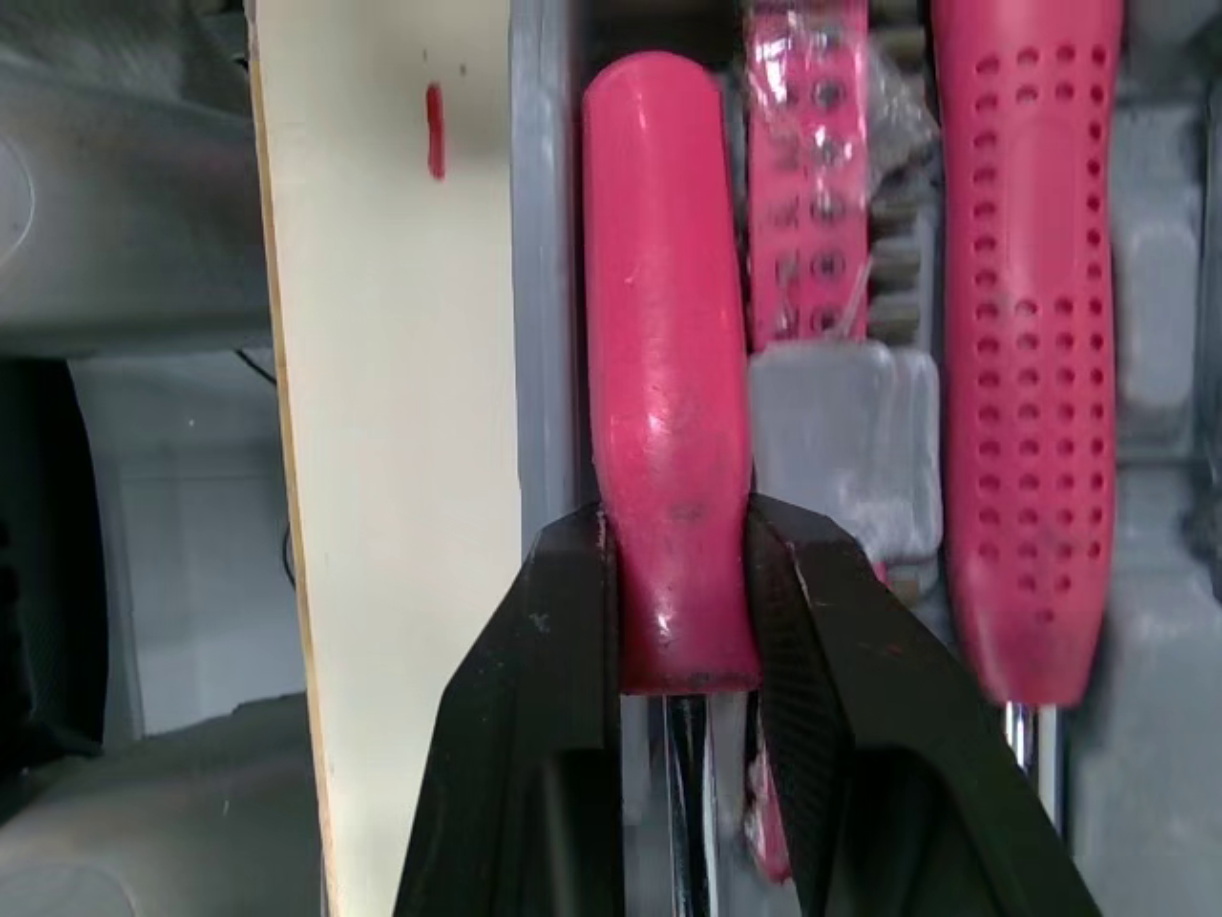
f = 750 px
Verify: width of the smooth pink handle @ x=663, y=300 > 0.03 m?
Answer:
No
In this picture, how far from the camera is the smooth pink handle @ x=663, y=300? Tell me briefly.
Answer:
About 0.090 m.
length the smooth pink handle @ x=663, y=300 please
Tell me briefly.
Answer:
About 0.081 m, I think.
